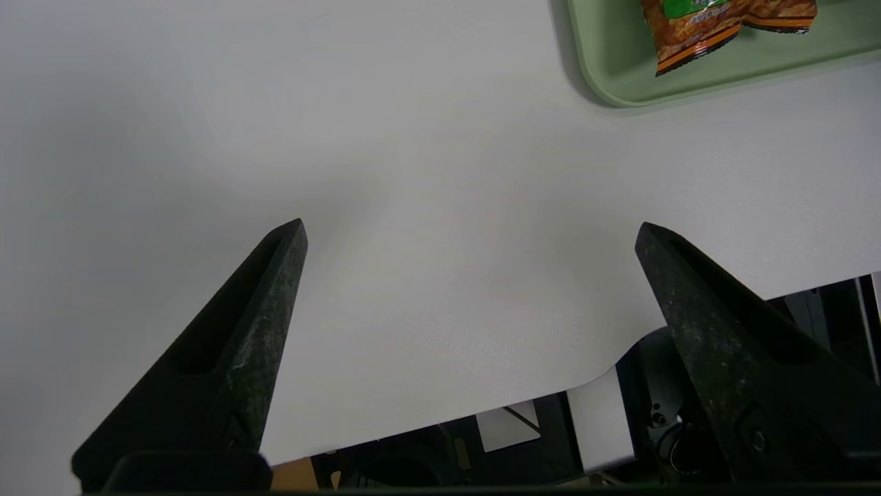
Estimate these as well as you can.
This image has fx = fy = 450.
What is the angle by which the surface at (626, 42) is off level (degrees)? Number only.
0
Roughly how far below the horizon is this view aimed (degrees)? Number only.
85
